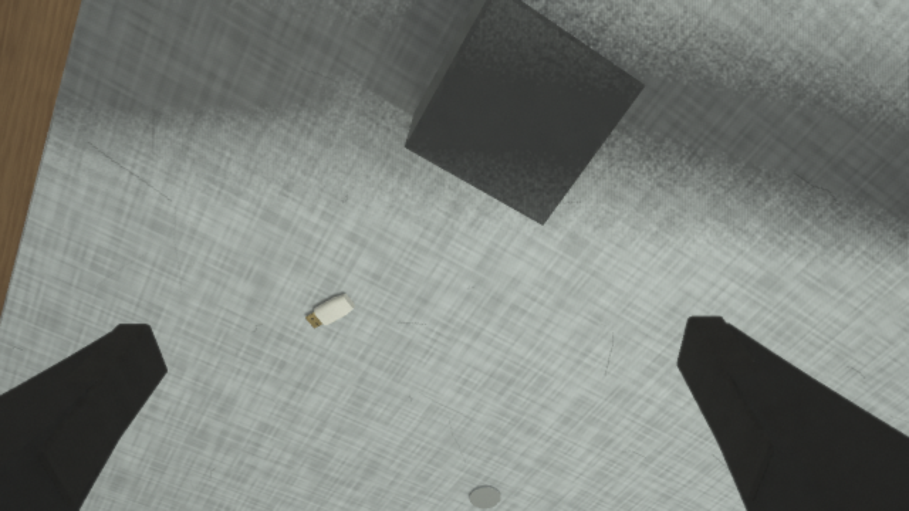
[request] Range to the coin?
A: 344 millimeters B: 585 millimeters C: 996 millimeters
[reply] A
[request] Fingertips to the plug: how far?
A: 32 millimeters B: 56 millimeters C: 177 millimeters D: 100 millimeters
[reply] C
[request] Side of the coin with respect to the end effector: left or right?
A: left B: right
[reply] B
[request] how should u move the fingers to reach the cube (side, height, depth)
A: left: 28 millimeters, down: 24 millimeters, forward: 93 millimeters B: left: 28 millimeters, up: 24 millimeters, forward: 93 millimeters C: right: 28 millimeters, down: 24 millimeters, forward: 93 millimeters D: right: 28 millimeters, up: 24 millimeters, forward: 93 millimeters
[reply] D
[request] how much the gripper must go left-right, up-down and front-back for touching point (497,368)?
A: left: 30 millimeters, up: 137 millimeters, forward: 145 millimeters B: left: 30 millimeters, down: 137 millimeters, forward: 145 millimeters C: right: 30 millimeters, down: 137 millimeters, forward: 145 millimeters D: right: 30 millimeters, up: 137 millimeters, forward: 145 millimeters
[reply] C
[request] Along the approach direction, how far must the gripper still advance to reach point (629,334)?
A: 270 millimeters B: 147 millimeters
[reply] B
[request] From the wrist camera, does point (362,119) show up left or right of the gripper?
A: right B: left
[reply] B
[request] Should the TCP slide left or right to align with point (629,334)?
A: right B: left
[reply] A
